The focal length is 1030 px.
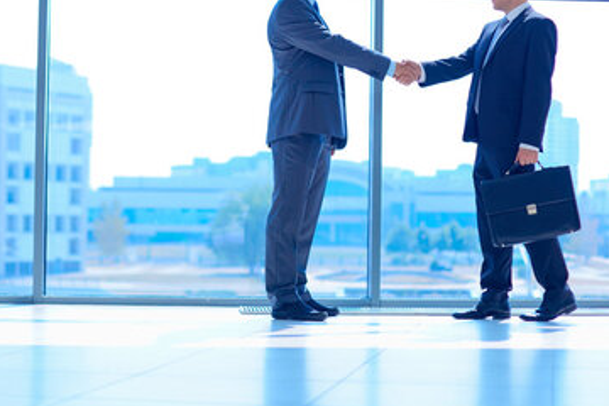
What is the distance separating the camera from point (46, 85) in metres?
4.45

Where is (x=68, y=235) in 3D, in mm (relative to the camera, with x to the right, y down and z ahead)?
(-1045, 146, 4573)

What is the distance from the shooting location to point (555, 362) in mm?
2580

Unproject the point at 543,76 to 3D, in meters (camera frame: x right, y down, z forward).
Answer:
(0.87, -0.46, 3.75)

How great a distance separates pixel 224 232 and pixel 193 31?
1034 mm

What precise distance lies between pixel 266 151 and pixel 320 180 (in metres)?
0.99

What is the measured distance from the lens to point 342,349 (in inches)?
112

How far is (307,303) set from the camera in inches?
154

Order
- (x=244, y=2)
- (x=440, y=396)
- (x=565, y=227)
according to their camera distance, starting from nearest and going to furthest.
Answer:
1. (x=440, y=396)
2. (x=565, y=227)
3. (x=244, y=2)

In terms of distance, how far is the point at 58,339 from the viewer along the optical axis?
3.06 m

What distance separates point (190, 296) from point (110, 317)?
626 mm

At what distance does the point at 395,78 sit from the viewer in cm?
400

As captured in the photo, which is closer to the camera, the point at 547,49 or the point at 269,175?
the point at 547,49

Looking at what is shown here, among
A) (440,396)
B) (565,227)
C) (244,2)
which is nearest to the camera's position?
(440,396)

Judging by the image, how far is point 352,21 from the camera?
4492 millimetres

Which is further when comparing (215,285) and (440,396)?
(215,285)

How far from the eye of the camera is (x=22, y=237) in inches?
179

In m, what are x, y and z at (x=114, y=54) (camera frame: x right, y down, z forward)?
(-0.89, -0.69, 4.80)

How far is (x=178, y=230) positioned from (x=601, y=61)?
7.19 feet

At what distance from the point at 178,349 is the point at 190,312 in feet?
4.43

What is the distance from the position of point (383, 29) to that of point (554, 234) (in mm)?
1246

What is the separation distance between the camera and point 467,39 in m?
4.56

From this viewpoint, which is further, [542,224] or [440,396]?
[542,224]
